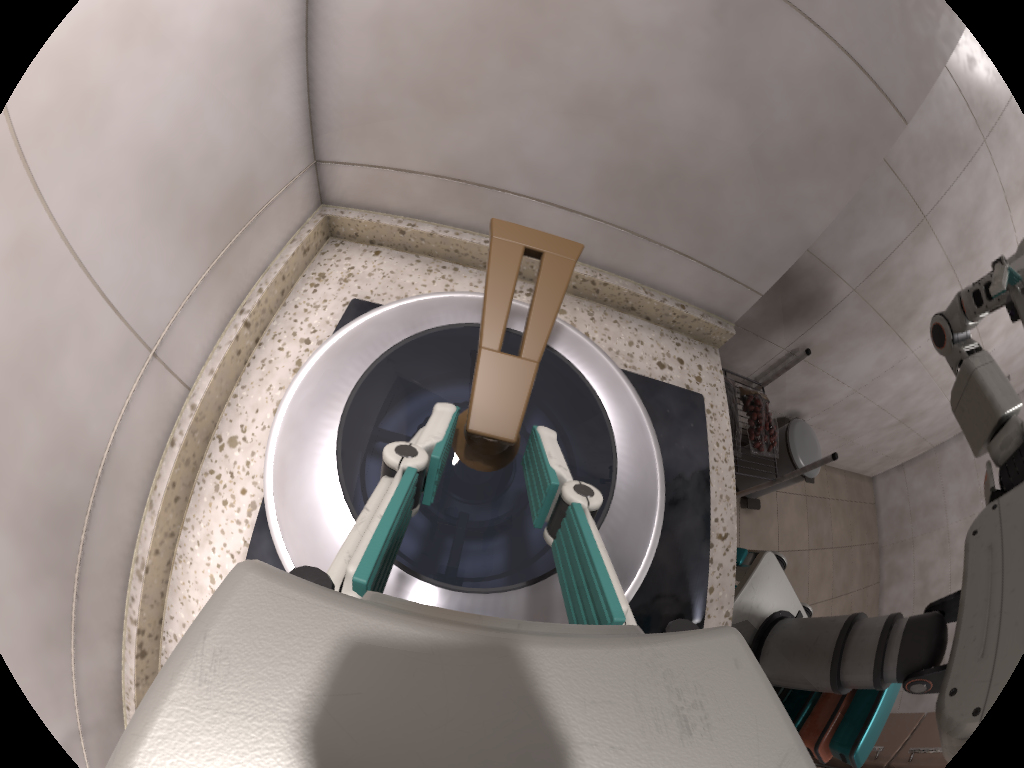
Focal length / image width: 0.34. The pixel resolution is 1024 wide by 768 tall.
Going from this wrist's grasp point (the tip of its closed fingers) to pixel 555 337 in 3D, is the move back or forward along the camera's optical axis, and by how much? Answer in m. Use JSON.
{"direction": "forward", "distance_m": 0.101}

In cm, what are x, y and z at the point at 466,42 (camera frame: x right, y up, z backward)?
(-3.8, 28.4, -18.9)

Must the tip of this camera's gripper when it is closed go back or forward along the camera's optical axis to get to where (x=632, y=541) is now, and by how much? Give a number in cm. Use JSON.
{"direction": "forward", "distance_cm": 4.4}

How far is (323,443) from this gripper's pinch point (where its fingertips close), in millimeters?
108

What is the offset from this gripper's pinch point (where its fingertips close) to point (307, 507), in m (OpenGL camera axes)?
(-0.113, -0.042, -0.008)

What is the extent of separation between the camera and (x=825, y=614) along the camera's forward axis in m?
1.018

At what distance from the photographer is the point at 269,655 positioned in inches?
1.05

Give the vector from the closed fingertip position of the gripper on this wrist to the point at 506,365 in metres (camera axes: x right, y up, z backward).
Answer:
(0.007, 0.043, -0.013)

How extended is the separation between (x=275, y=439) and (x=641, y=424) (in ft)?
0.935

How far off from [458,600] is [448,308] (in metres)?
0.205

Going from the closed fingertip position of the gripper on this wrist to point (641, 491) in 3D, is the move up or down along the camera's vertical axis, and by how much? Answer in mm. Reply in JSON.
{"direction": "down", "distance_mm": 44}

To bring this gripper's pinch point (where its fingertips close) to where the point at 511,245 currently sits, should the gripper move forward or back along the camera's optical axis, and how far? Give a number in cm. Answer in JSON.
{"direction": "forward", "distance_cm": 4.1}

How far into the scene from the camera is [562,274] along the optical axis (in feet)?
0.689

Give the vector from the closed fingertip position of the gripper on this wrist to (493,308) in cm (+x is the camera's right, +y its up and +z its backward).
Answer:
(0.0, 7.5, -2.3)

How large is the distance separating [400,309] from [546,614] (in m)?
0.243

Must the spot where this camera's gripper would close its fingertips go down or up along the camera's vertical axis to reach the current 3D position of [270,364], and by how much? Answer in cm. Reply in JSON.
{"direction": "up", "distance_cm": 5.3}

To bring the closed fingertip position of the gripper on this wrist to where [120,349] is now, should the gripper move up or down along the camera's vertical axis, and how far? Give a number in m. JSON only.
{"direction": "up", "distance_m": 0.057}

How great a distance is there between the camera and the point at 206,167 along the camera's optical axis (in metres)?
0.156

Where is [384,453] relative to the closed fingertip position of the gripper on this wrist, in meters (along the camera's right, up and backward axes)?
(-0.035, 0.009, 0.053)

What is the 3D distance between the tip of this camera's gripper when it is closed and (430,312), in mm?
135
